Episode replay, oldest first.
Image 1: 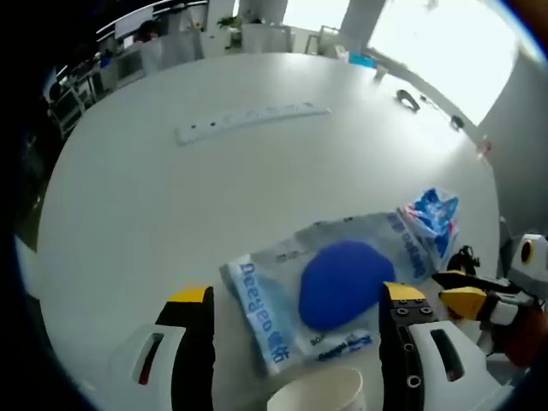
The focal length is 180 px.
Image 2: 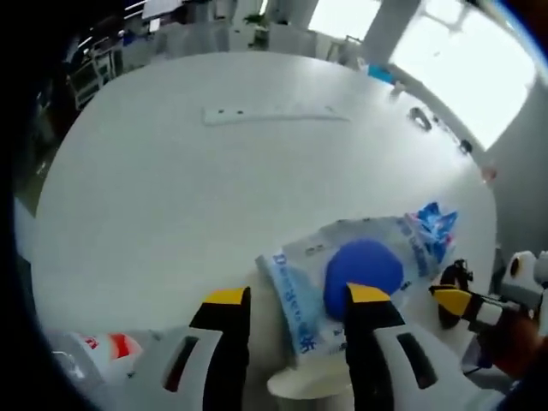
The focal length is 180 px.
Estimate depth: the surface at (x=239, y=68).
Around 0.396 metres.
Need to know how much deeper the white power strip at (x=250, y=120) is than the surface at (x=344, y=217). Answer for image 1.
Around 0.064 metres.
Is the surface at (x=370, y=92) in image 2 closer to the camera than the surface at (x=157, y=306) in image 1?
No.
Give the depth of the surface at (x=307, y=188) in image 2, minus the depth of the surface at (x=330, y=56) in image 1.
-0.845 metres.
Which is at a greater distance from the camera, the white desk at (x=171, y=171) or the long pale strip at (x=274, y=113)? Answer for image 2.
The long pale strip.
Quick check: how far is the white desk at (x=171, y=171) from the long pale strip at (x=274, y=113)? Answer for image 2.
Around 0.202 metres.
